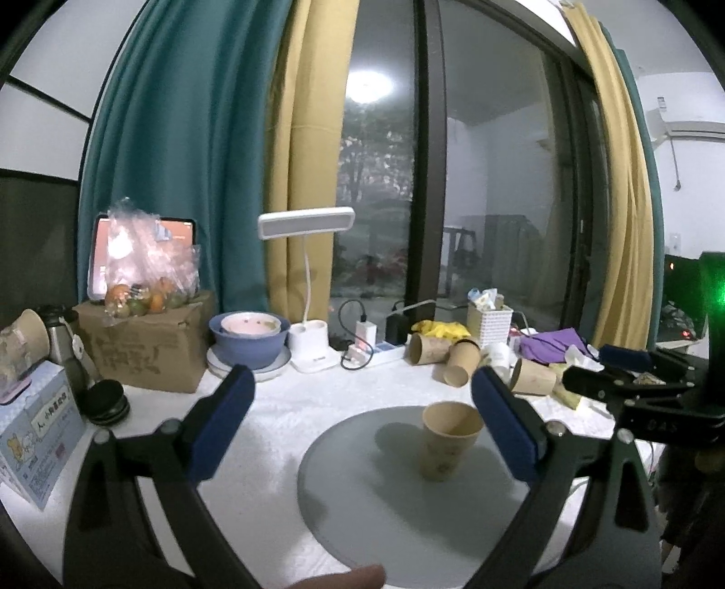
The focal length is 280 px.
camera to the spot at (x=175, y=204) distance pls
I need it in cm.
about 49.2 centimetres

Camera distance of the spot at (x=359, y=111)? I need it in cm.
about 65.1 centimetres

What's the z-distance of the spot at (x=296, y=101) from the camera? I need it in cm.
about 44.6 centimetres

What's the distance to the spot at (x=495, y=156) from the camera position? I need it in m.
about 0.806 metres

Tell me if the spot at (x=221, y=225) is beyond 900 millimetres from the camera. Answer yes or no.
no

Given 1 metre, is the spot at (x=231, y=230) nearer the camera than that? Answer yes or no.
yes

